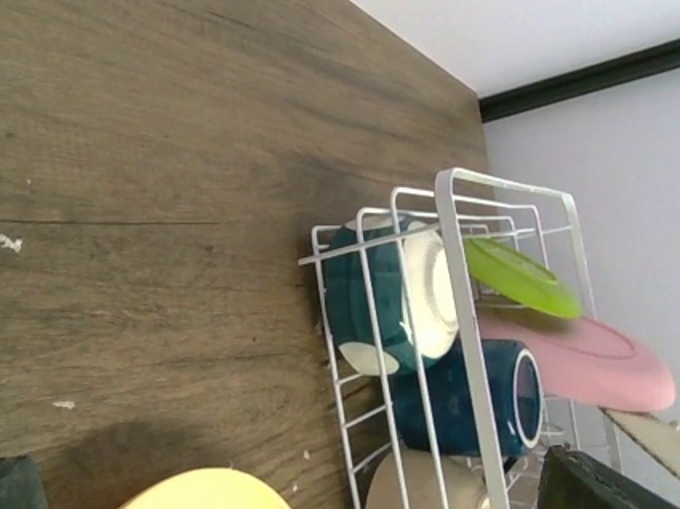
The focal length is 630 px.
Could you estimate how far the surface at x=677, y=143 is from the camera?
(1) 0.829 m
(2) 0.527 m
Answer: 1
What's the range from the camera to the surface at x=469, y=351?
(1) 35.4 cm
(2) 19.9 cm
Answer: 1
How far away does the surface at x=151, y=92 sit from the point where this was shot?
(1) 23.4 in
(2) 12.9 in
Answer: 2
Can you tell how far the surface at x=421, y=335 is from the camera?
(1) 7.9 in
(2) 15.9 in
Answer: 2
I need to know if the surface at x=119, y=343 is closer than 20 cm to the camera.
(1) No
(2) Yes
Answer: 1
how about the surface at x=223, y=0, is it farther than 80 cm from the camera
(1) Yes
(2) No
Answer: 2
